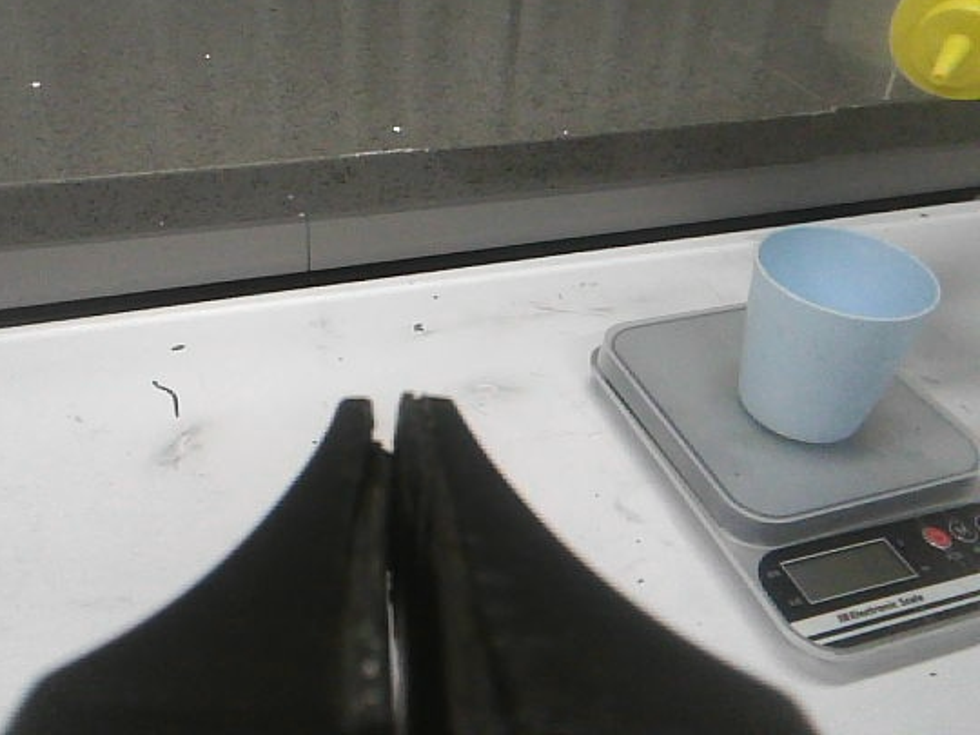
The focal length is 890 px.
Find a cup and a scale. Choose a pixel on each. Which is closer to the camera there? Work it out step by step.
Cup: at (833, 329), depth ≈ 37.3 cm
Scale: at (799, 452), depth ≈ 41.7 cm
Depths: 37.3 < 41.7
Closer to the camera: cup
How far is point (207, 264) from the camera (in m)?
0.56
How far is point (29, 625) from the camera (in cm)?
37.3
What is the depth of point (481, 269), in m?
0.61
